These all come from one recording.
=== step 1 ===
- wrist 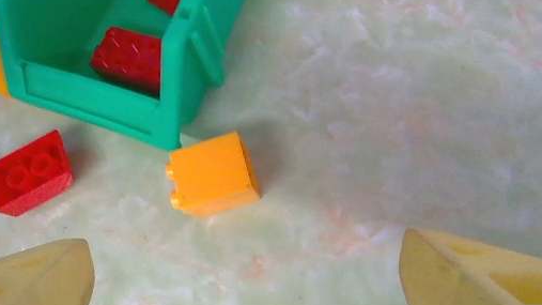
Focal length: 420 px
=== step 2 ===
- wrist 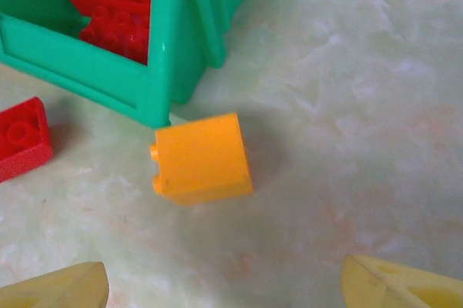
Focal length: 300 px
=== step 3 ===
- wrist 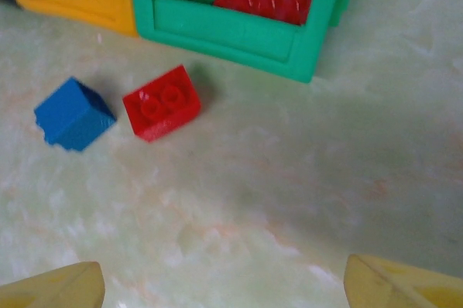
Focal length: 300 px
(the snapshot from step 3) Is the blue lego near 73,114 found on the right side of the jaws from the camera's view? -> no
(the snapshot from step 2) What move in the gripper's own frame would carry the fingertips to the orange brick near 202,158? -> I'd say 0.008 meters to the left, 0.016 meters up and 0.049 meters forward.
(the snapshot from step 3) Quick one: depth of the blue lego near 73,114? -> 0.203 meters from the camera.
